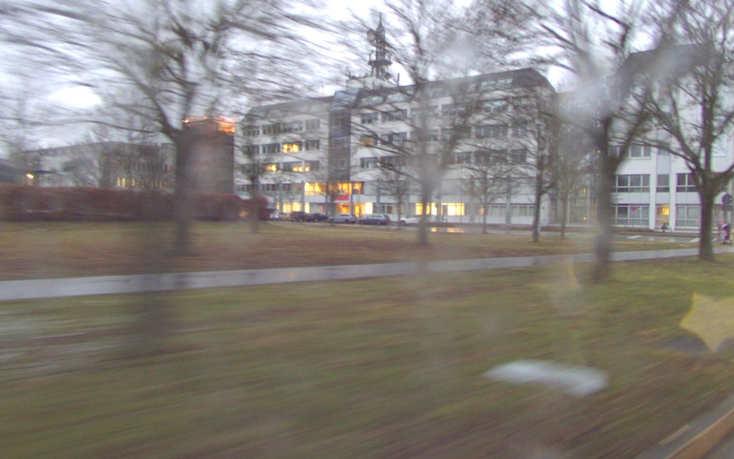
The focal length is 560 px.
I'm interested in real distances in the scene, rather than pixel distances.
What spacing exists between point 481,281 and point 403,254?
6548 millimetres

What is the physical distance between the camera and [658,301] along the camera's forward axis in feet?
29.5

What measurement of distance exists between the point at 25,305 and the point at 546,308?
23.7 ft

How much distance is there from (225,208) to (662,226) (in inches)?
2000

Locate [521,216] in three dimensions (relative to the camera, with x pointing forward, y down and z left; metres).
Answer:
(78.15, -1.76, -21.19)

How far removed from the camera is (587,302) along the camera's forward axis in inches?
340

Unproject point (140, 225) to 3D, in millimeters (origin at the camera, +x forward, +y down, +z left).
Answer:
(31329, -241, 12990)

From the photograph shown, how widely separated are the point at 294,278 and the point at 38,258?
7347 mm

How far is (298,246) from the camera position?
69.4 ft

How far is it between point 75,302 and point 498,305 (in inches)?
238

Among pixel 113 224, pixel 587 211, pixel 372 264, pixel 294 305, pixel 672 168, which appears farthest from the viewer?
pixel 587 211

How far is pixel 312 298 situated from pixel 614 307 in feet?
14.7

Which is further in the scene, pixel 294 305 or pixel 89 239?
pixel 89 239

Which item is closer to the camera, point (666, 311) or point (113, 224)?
point (666, 311)

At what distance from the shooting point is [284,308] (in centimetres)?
772

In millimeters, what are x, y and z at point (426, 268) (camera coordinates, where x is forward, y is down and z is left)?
(14227, 931, -1481)

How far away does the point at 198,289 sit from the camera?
9.22 m

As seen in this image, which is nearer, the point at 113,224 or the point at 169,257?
the point at 169,257

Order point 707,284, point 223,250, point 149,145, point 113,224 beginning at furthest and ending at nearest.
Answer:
point 149,145 → point 113,224 → point 223,250 → point 707,284

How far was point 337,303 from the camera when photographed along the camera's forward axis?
326 inches

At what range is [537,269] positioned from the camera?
14053mm

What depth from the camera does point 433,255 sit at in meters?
17.9

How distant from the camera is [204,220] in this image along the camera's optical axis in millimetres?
36594
